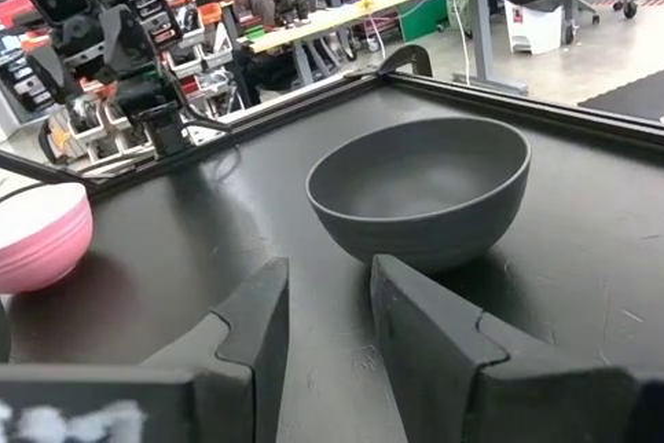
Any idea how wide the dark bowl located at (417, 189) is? Approx. 12.6cm
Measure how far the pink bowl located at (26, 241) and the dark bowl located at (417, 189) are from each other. Approx. 35.8cm
